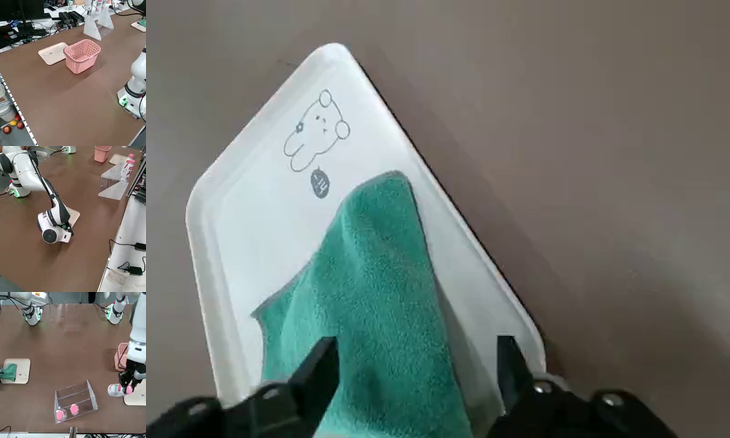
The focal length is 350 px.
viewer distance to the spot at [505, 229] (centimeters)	19.2
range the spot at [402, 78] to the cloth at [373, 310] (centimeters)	16.8
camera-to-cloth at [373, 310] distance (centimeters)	17.5
